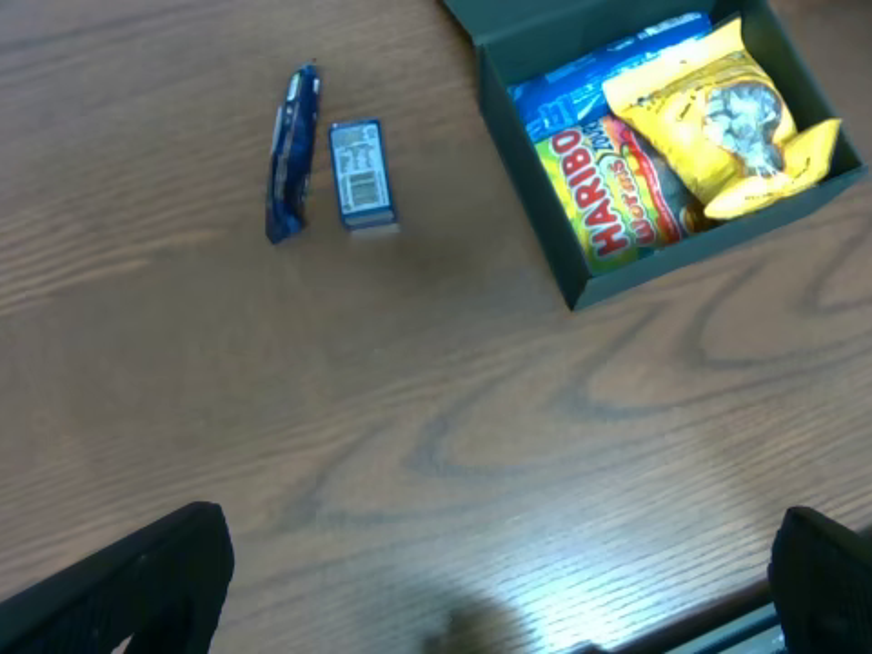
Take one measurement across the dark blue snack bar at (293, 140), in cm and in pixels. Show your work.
Real span: about 13.5 cm
Endpoints: (281, 240), (302, 68)
Span in pixels = sqrt((302 - 281)^2 + (240 - 68)^2) = 173 px
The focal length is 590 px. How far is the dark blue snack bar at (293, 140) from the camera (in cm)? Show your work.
Distance from the camera = focal length * real span / span in pixels = 590 * 13.5 / 173 = 46.0 cm
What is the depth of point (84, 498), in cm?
41.0
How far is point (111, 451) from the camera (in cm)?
41.7
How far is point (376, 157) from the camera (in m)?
0.437
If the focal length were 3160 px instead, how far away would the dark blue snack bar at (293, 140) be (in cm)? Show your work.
Distance from the camera = focal length * real span / span in pixels = 3160 * 13.5 / 173 = 246.6 cm
